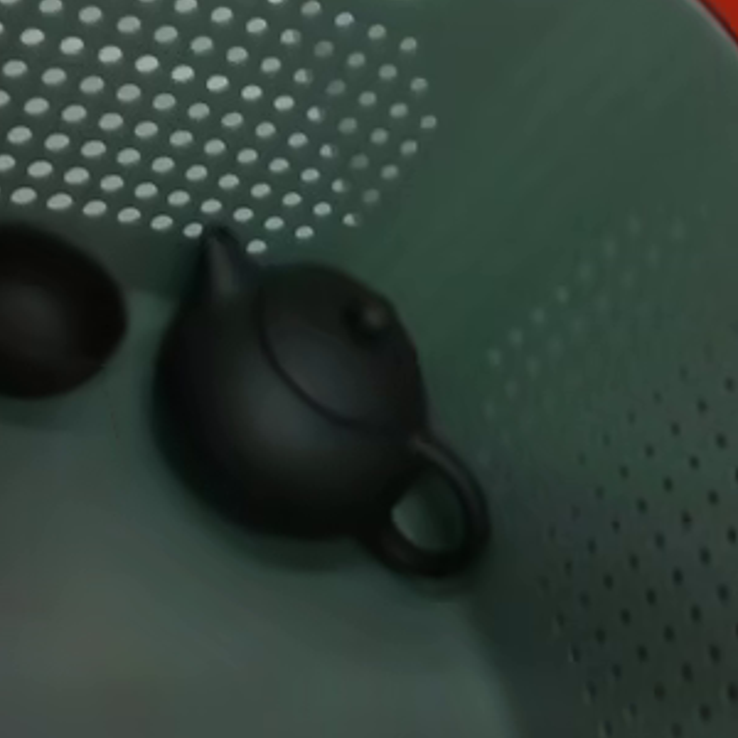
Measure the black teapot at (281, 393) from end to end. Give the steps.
Physical size ≈ 8.6 cm
Endpoints: (162, 350), (456, 456)
Apparent size = sqrt((456 - 162)^2 + (456 - 350)^2) = 313 px
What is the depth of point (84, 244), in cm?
39.2
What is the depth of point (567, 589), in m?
0.393
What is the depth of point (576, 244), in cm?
40.4
